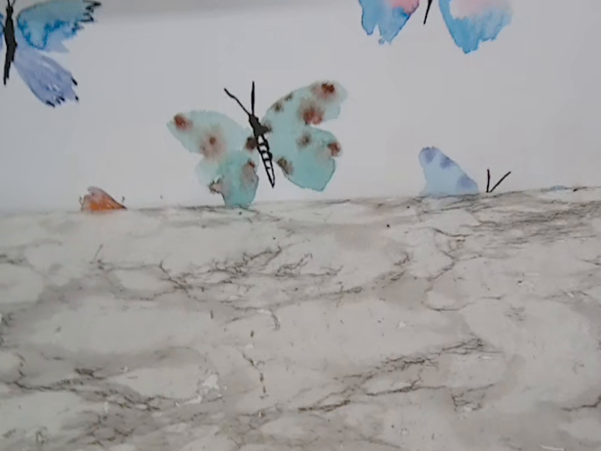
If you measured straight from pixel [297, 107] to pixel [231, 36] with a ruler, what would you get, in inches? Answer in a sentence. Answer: The distance separating pixel [297, 107] and pixel [231, 36] is roughly 2.9 inches.
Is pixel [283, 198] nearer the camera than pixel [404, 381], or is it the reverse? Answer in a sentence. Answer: Weighing pixel [283, 198] against pixel [404, 381] for camera distance, the nearer is pixel [404, 381].
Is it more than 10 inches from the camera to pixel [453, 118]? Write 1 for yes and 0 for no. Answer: 1
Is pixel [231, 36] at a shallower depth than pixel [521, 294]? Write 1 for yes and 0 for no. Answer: 0
